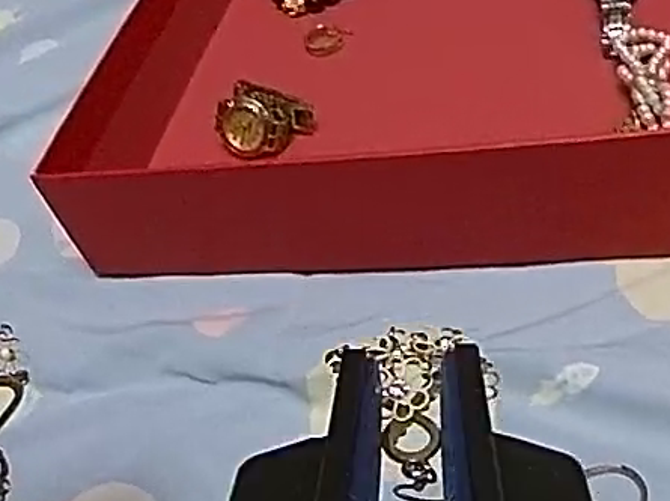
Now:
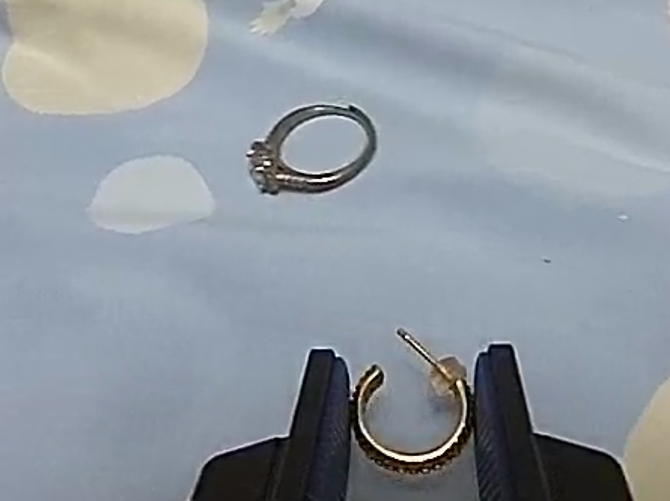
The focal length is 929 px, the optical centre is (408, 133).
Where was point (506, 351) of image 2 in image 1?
out of view
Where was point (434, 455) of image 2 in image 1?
out of view
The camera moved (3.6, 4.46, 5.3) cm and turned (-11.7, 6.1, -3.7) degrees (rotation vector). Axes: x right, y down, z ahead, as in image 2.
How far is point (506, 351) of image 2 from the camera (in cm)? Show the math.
In image 1: out of view, so can't triangulate
Estimated depth ≈ 12.8 cm
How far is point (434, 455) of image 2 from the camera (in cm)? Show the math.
In image 1: out of view, so can't triangulate
Estimated depth ≈ 13.5 cm
